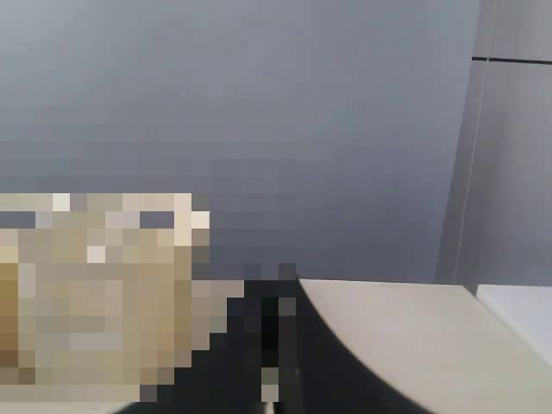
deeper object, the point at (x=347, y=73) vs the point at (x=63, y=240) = The point at (x=347, y=73).
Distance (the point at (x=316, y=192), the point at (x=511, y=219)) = 464 millimetres.
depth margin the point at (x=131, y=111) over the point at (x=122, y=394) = 471 millimetres.
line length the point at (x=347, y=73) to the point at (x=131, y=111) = 465 millimetres.
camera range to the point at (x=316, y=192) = 965 millimetres.
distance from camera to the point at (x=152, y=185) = 947 millimetres.
